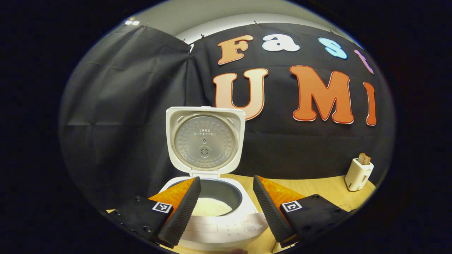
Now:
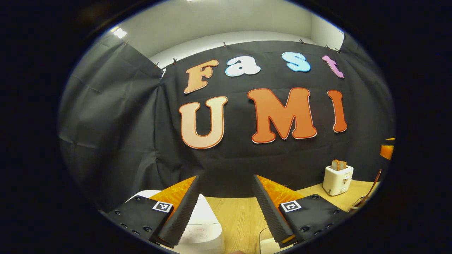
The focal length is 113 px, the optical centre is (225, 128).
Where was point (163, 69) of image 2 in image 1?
[191, 44]
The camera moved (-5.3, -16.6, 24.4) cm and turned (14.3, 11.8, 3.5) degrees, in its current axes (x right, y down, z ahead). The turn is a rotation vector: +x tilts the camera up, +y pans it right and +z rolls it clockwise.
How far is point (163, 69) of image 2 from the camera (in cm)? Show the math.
Match in image 1: (191, 44)
Lens distortion: too large to triangulate
Depth by eye ≈ 72.0 cm
